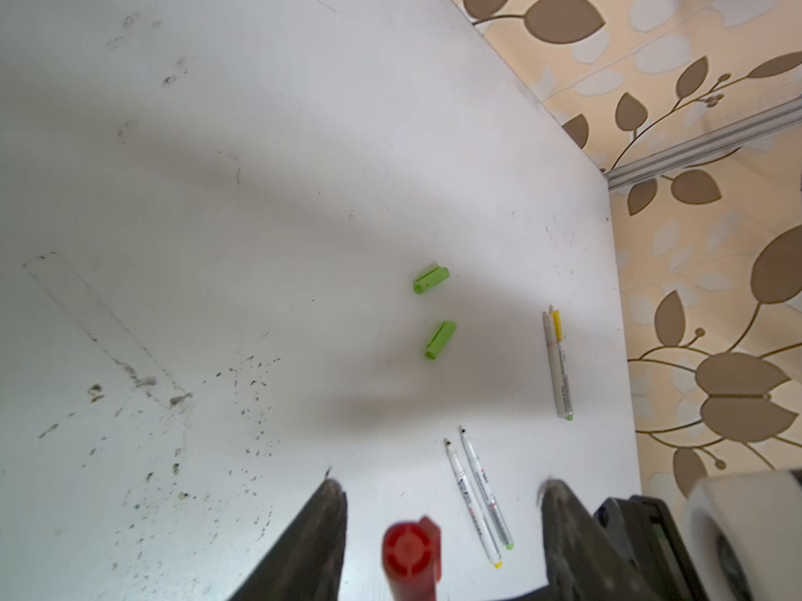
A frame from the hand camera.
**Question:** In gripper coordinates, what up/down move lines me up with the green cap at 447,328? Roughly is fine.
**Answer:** Move the gripper 8 cm down.

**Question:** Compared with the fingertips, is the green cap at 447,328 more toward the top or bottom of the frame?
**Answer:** The green cap at 447,328 is closer to the top edge than the fingertips.

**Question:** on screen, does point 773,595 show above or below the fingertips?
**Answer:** Point 773,595 appears below the fingertips in the image.

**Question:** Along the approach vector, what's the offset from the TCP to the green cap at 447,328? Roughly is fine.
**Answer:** It's 22 cm.

